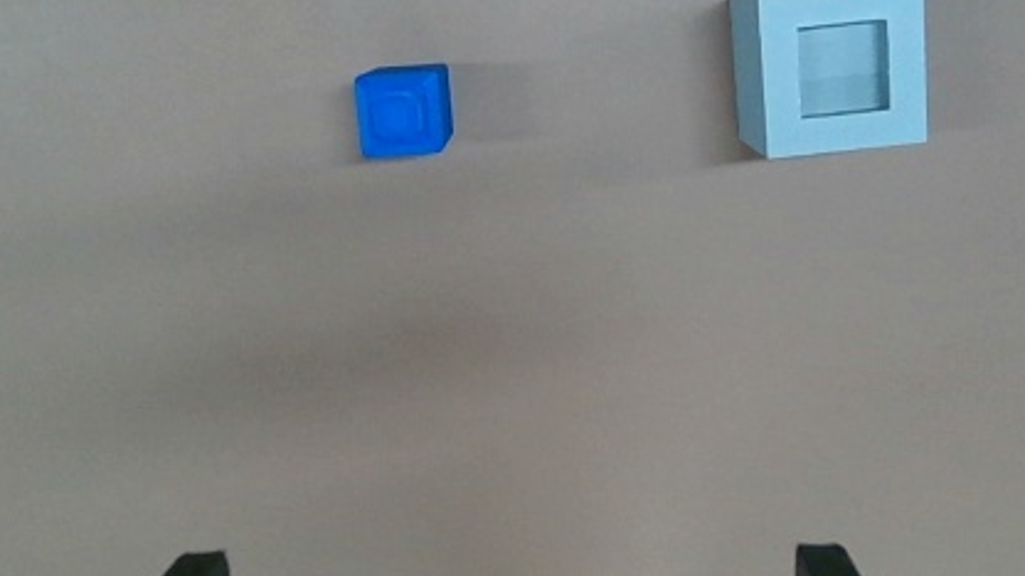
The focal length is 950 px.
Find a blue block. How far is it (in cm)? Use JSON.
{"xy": [831, 60], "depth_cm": 53.4}
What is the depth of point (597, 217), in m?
0.61
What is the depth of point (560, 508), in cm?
65.8
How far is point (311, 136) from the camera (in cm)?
59.7
